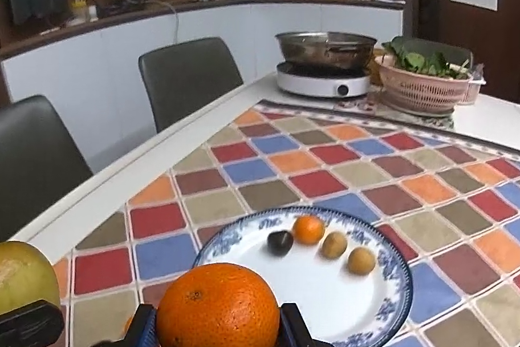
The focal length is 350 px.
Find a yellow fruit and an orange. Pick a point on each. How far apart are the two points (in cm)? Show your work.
Yellow fruit: at (4, 277), depth: about 11.1 cm
Orange: at (219, 315), depth: about 9.7 cm
Gap in the image plane: about 7.9 cm
Depth gap = 11.1 - 9.7 = 1.4 cm
Straight-line distance = sqrt(gap in the image plane^2 + depth gap^2) = sqrt(7.9^2 + 1.4^2) = 8.0 cm
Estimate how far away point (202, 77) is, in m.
0.99
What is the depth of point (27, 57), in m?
0.84
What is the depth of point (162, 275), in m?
0.37
